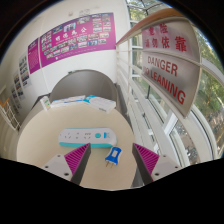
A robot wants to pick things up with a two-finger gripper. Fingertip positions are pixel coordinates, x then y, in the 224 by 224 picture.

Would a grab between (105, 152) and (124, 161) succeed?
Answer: Yes

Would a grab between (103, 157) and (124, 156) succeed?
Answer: Yes

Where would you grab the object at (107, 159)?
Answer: [[106, 153], [123, 159]]

